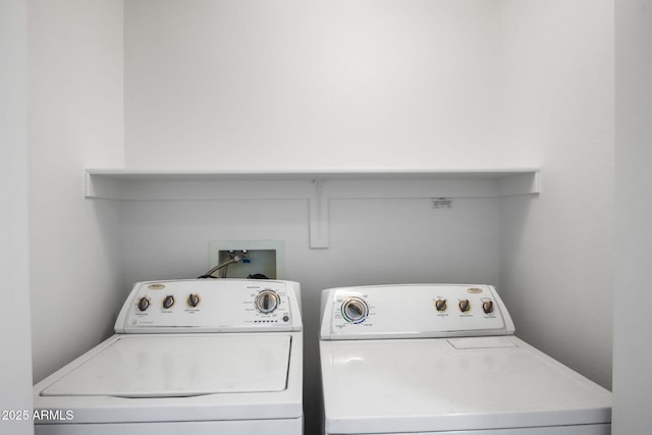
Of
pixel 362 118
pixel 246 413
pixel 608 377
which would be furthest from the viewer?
pixel 362 118

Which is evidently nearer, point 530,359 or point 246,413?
point 246,413

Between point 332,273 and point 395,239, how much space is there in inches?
13.1

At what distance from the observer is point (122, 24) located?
1.59 m

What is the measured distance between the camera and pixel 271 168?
4.84ft

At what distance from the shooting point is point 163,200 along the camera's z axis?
5.30 ft

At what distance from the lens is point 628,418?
2.37 feet

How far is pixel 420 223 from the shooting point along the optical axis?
1.67 meters

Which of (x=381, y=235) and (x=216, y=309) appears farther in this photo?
(x=381, y=235)

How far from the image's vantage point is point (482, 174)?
1471 mm

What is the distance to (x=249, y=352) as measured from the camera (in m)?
1.10

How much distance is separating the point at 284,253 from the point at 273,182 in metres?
0.32

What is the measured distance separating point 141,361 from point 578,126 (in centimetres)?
154

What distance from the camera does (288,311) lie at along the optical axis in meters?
1.33

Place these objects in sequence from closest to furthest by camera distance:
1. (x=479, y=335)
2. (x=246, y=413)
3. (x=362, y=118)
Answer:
(x=246, y=413), (x=479, y=335), (x=362, y=118)

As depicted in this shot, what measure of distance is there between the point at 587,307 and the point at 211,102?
1.64 meters

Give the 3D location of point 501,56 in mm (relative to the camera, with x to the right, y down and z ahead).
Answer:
(794, -727, 1621)

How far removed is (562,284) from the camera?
1243 millimetres

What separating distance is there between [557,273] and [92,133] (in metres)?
1.80

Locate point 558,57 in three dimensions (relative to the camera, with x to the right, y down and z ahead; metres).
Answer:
(0.80, -0.55, 1.24)

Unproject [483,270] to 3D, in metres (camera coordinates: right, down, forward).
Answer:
(0.74, 0.25, 1.70)

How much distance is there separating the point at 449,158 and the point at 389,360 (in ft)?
3.25

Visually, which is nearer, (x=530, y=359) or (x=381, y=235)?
(x=530, y=359)
